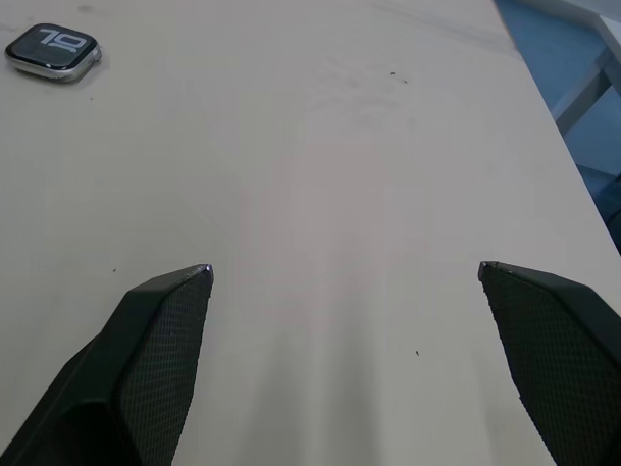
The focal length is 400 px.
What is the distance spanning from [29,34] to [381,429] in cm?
24.6

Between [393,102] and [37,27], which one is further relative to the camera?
[393,102]

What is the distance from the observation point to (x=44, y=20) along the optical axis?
222 millimetres

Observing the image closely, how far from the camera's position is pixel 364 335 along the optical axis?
156 mm

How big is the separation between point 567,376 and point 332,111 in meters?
0.205

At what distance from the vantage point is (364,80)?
11.07 inches

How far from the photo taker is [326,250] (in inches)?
6.97

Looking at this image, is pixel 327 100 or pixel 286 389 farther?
pixel 327 100

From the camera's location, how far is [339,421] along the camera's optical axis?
134 millimetres

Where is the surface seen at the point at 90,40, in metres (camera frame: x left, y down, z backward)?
(0.117, -0.102, -0.209)

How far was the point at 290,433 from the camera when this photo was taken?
0.127m

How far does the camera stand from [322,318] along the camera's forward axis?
15.6cm

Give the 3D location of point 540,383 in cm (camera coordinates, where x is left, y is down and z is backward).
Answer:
(-4.5, 3.0, -7.8)

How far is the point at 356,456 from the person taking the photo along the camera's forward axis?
0.129 metres

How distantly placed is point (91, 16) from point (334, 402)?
25.3cm

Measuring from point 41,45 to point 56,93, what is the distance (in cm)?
3.1

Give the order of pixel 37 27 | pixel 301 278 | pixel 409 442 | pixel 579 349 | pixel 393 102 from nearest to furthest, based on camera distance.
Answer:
pixel 579 349 → pixel 409 442 → pixel 301 278 → pixel 37 27 → pixel 393 102

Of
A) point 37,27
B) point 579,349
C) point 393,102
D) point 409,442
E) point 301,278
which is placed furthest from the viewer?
point 393,102

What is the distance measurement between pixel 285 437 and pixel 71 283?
0.089 meters

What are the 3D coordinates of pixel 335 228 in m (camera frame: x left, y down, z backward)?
(-0.012, -0.002, -0.186)

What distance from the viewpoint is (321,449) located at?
0.127m

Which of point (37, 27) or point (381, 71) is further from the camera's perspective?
point (381, 71)

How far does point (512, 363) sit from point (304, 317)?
0.264ft
